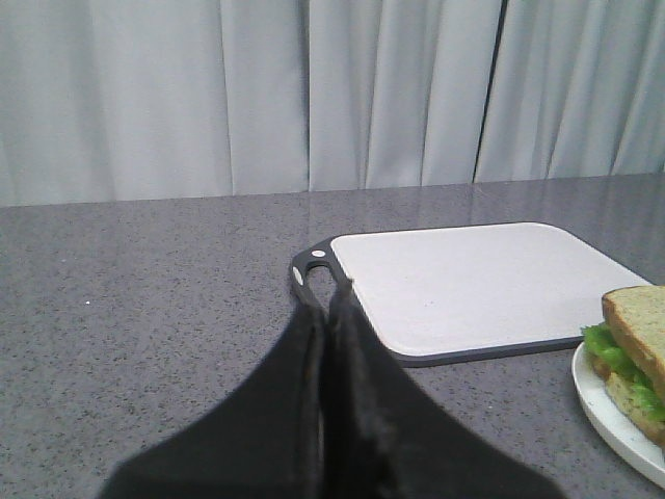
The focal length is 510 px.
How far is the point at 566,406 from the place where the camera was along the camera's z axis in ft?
1.189

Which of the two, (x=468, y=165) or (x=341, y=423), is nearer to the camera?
(x=341, y=423)

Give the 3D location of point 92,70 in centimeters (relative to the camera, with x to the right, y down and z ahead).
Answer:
(-30.2, -19.7, 64.6)

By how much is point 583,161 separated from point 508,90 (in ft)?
0.692

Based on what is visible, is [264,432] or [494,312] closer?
[264,432]

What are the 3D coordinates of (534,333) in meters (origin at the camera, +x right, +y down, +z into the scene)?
(0.171, 0.091, 0.435)

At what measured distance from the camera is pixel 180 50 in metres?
0.659

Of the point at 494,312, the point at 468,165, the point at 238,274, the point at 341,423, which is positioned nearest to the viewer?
the point at 341,423

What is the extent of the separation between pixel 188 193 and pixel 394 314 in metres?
0.409

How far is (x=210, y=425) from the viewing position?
0.068 metres

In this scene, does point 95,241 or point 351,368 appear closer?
point 351,368

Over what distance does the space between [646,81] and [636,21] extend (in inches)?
4.03

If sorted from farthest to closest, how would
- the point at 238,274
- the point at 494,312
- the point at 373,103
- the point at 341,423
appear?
the point at 373,103 → the point at 238,274 → the point at 494,312 → the point at 341,423

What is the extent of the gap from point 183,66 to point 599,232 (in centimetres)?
58.1

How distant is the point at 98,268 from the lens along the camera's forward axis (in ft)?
1.748

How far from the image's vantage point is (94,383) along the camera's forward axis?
373 mm

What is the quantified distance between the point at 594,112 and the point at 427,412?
35.76 inches

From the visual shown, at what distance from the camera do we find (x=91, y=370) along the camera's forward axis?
38.5 cm

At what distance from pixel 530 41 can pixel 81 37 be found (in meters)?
0.622

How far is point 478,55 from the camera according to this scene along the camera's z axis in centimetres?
75.7

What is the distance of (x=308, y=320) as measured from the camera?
114 mm

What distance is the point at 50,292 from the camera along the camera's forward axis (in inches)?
19.15

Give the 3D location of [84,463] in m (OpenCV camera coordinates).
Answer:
(-0.149, 0.141, 0.307)
